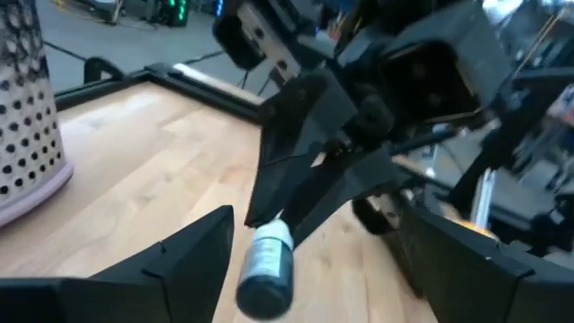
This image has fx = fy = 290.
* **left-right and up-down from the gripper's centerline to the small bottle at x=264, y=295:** left 1.8 centimeters, then down 1.3 centimeters
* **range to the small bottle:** 8.9 centimeters
